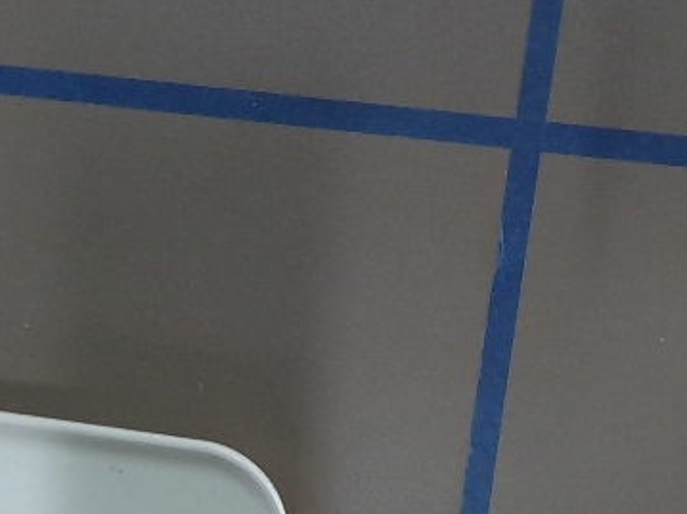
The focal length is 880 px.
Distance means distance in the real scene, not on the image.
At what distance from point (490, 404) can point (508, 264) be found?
48 mm

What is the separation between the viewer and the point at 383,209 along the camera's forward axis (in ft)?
1.00

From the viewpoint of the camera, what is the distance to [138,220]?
1.014ft

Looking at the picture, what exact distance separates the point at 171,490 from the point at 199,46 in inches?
6.07

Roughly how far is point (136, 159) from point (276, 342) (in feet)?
0.26

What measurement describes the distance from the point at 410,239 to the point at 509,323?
0.146ft

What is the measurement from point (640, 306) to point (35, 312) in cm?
21.0

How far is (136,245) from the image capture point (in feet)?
1.01

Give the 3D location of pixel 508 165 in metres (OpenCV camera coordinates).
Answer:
(0.055, -0.030, 0.300)

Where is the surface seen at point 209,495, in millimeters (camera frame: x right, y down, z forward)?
(-47, 84, 305)

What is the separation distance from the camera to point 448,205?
0.30m

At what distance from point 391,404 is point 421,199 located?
0.07 meters

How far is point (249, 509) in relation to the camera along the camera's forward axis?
0.998ft

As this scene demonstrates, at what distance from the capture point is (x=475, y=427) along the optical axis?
30.3cm

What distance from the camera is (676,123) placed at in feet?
0.97

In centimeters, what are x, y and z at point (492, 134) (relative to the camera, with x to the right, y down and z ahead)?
(5.0, -4.1, 30.0)

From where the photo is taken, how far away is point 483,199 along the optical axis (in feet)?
0.99

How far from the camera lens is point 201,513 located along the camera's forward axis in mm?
306
